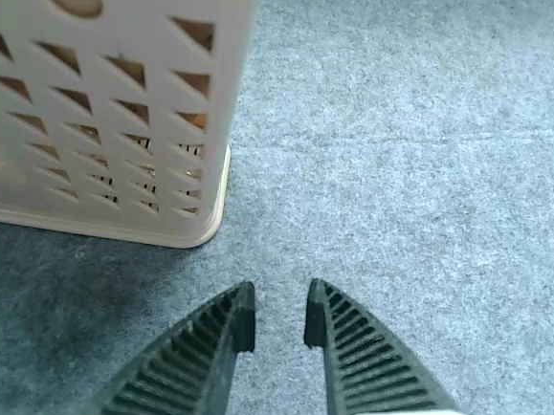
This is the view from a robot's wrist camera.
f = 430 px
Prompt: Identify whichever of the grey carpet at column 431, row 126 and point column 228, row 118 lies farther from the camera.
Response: The grey carpet at column 431, row 126 is the more distant one.

